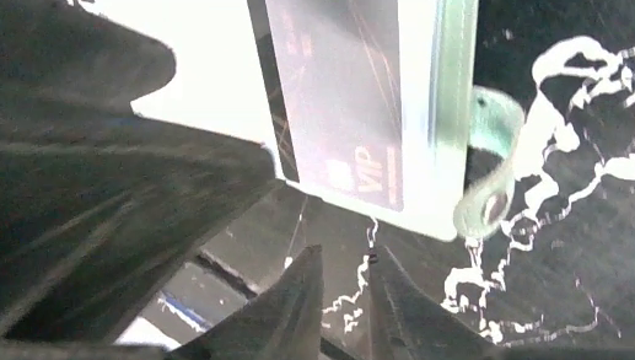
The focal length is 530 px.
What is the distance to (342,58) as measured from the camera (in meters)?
0.169

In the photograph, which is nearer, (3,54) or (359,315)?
(3,54)

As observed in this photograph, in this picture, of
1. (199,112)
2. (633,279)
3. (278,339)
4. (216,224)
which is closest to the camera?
(278,339)

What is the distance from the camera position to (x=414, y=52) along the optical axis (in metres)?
0.156

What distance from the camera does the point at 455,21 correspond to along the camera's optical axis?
0.487 ft

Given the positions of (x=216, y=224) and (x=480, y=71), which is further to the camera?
(x=480, y=71)

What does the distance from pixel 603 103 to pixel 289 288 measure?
10.2 centimetres

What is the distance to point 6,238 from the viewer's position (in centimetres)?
8.9

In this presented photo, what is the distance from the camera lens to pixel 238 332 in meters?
0.085

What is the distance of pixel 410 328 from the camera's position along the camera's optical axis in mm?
85

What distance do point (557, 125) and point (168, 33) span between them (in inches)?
5.70

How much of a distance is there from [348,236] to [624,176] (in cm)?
11.9

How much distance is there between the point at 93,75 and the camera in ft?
0.493

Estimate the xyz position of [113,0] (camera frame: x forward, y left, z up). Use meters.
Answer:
(0.216, 0.080, 0.071)

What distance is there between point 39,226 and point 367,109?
11.0 cm

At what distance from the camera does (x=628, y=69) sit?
135 mm

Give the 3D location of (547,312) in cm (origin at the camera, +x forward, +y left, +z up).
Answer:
(20.1, -9.0, -5.2)

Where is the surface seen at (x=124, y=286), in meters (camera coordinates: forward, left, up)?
(0.110, 0.039, -0.022)

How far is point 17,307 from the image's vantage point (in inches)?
3.44

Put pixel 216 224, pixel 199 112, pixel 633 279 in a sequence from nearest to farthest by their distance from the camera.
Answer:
pixel 216 224 < pixel 633 279 < pixel 199 112

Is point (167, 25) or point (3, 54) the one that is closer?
point (3, 54)

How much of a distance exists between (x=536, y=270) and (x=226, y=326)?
5.55 inches

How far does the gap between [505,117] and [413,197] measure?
4.7 cm
